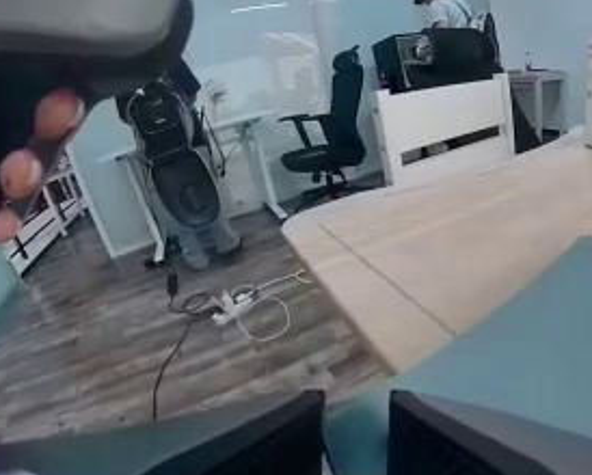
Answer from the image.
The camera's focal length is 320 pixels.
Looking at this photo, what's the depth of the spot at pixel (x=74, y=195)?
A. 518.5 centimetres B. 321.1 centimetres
B

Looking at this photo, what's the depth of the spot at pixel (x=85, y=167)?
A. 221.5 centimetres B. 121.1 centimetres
A

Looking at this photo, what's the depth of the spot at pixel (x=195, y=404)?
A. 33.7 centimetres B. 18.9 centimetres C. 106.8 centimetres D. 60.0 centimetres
C

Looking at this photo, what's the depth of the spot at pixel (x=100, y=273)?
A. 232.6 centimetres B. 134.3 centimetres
A

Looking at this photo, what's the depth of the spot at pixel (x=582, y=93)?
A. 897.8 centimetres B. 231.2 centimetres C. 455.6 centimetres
B

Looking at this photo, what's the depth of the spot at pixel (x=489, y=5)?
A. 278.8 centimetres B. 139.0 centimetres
A

